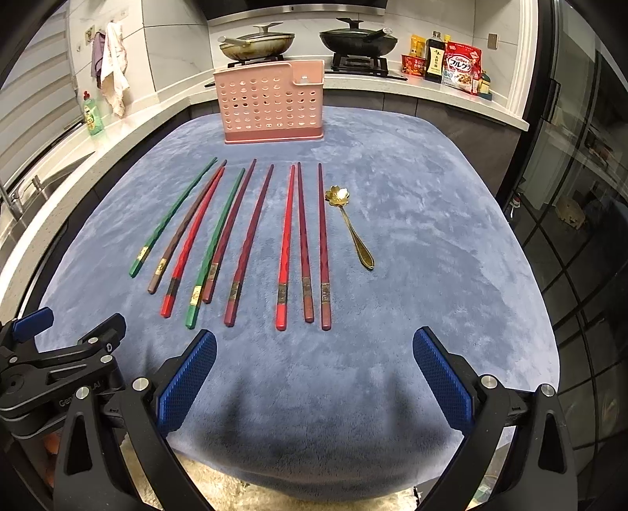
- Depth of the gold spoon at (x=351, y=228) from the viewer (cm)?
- The depth is 25.1 cm.
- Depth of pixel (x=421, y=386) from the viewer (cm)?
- The depth is 15.3 cm.
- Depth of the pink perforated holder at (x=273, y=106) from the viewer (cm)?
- The depth is 34.2 cm.
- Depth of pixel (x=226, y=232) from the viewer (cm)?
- The depth is 24.3 cm.
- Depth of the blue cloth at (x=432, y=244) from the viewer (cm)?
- The depth is 23.8 cm.
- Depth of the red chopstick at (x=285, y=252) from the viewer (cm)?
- The depth is 22.6 cm.
